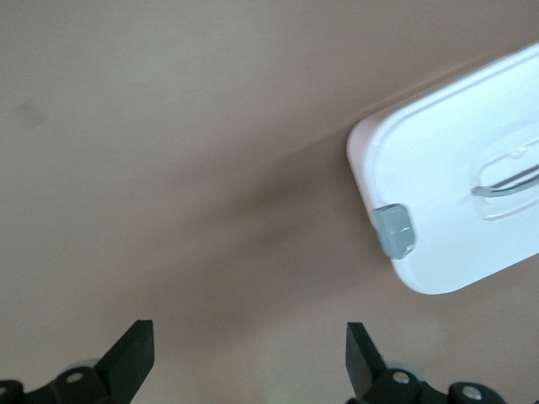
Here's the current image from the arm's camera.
With 47cm more along my pointing direction, would I still be short of the lid?
No.
Relative to the hand, does the lid fall on the left or right?
Right.
Vertical offset of the lid w.r.t. gripper axis, end-effector frame. Use centimetres.
Up by 9.0cm.
